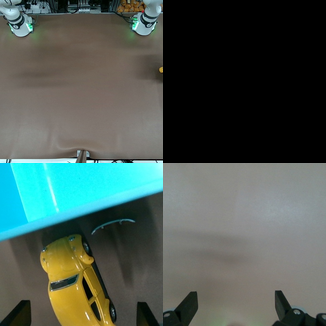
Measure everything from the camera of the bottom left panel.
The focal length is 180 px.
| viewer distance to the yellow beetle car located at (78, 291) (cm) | 15.4 |
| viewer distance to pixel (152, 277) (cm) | 16.3 |
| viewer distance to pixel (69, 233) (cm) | 18.5 |
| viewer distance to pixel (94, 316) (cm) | 15.6 |
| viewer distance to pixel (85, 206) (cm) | 9.0 |
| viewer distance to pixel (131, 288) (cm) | 17.2 |
